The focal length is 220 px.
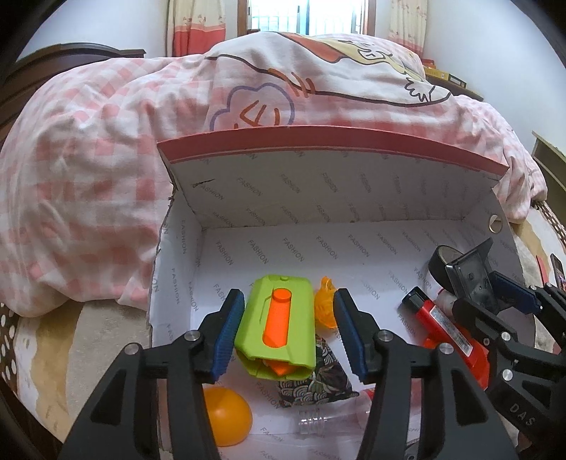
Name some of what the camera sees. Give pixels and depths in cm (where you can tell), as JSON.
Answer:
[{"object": "pink checked quilt", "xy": [88, 184]}, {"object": "patterned pouch", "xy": [318, 378], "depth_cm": 9.1}, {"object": "orange ball", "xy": [226, 414], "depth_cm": 8.1}, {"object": "black tape roll", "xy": [442, 263], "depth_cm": 13.3}, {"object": "open white box", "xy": [269, 198], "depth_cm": 14.8}]

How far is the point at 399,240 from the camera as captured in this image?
17.0 centimetres

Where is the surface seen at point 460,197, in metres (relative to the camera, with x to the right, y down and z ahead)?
(0.159, -0.037, 0.151)

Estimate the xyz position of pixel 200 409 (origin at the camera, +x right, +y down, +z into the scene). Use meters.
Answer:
(-0.025, 0.049, 0.043)

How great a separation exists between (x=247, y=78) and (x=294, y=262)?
15.4 cm

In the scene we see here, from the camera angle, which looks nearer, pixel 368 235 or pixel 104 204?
pixel 104 204

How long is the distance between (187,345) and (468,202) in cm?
24.5

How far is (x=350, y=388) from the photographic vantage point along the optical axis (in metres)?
0.092

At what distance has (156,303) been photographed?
95 millimetres

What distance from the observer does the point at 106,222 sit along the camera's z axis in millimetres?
121

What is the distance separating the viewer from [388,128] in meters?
0.150

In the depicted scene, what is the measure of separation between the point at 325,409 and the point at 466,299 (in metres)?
0.111

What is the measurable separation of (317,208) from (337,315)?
0.279 feet

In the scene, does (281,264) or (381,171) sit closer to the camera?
(381,171)

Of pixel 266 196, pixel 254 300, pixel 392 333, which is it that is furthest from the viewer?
pixel 266 196

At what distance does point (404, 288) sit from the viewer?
0.487 feet

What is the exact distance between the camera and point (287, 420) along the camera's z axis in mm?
103

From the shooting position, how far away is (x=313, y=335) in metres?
0.098
